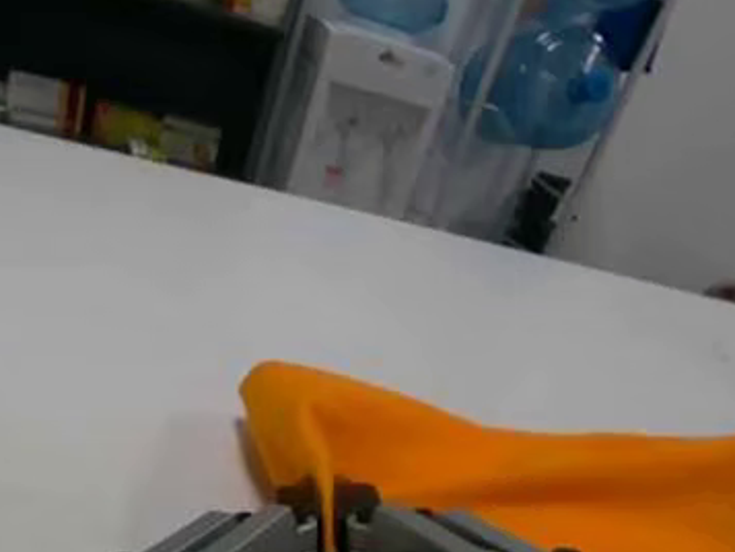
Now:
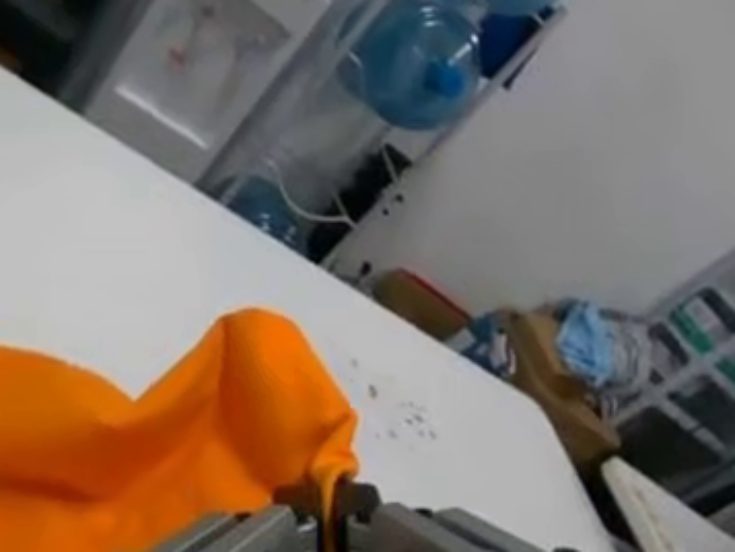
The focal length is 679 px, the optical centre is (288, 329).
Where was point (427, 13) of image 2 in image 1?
[544, 39]
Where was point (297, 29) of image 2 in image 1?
[433, 104]
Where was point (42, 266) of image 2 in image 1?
[471, 332]
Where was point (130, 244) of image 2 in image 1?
[503, 298]
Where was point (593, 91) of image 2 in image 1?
[727, 41]
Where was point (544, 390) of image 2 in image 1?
out of view
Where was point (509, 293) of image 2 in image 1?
[718, 270]
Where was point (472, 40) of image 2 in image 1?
[598, 41]
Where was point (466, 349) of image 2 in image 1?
hidden
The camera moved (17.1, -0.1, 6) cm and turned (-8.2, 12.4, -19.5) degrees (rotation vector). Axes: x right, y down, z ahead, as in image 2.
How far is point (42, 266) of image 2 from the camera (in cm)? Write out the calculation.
In image 1: (471, 332)
Lens distortion: small
With the camera's turn undone = (471, 332) rotated by (8.2, -12.4, 19.5) degrees = (328, 272)
Disparity in x = 328 - 42 = 286 px
Pixels from centre = 328 - 288 = 40 px
Depth = (focal length · move right - pixels from centre · move ahead) / disparity = (679 · 17.1 - 40 · 6) / 286 = (11610.9 - 240) / 286 = 11370.9 / 286 = 39.8 cm
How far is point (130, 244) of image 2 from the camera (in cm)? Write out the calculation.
In image 1: (503, 298)
Lens distortion: small
With the camera's turn undone = (503, 298) rotated by (8.2, -12.4, 19.5) degrees = (367, 252)
Disparity in x = 367 - 130 = 237 px
Pixels from centre = 367 - 288 = 79 px
Depth = (focal length · move right - pixels from centre · move ahead) / disparity = (679 · 17.1 - 79 · 6) / 237 = (11610.9 - 474) / 237 = 11136.9 / 237 = 47.0 cm
